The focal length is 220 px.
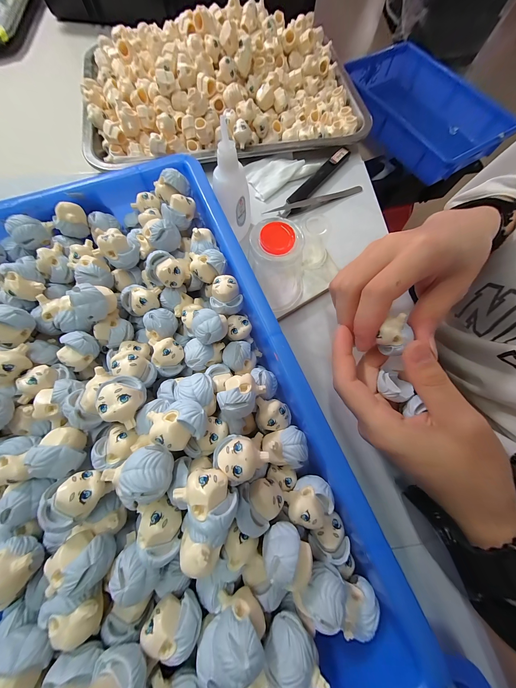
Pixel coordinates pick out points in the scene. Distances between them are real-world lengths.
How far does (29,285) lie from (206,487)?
0.616ft

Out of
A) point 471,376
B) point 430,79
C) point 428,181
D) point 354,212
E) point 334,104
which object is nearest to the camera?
point 471,376

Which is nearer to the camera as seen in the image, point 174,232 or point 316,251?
point 174,232

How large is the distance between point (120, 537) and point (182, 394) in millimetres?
91

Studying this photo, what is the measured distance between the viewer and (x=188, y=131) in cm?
25.2

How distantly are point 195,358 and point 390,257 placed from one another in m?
0.146

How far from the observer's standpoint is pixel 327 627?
0.333 ft

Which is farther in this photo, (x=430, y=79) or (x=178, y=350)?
(x=430, y=79)

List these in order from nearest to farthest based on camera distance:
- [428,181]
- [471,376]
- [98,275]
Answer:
[98,275] → [471,376] → [428,181]

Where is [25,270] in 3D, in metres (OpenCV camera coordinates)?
(-0.169, -0.054, 0.159)

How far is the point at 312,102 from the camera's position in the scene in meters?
0.285

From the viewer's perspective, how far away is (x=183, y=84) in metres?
0.251

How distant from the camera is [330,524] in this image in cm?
12.9

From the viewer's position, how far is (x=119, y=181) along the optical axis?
0.184 metres

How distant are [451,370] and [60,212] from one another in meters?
0.375

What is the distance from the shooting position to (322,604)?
0.104 metres

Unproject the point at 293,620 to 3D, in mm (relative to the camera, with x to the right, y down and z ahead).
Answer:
(18, 138, 109)

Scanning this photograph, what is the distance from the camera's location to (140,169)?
0.185m

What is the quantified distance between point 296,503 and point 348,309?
125mm

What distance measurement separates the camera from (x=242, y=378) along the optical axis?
13.5cm

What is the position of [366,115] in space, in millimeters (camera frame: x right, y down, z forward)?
(135, -284, 272)

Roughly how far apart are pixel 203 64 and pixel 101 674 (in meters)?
0.485

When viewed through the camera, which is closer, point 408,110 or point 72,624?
point 72,624
